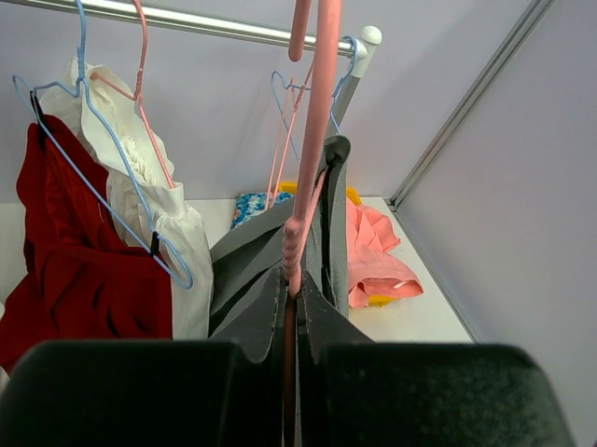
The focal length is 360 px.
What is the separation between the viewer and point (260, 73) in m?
0.714

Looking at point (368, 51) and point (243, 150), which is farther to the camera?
point (243, 150)

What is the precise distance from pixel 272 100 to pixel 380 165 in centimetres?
43.5

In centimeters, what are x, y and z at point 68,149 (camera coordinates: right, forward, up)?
(-30.6, 47.6, 10.3)

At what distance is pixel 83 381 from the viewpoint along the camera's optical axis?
0.032 metres

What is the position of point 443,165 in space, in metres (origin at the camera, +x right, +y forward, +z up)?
(0.423, 1.068, 0.182)

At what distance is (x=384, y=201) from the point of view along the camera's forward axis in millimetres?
1228

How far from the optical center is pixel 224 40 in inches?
25.21

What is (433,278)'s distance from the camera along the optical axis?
1.040 metres

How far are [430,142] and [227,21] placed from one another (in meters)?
0.835

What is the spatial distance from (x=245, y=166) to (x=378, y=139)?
1.210 ft

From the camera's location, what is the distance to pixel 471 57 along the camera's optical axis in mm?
872

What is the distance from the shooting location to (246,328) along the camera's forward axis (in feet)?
0.275

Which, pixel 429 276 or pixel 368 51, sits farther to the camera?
pixel 429 276

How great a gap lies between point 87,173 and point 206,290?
22.9cm

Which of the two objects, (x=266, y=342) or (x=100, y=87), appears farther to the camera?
(x=100, y=87)

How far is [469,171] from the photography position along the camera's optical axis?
994 mm
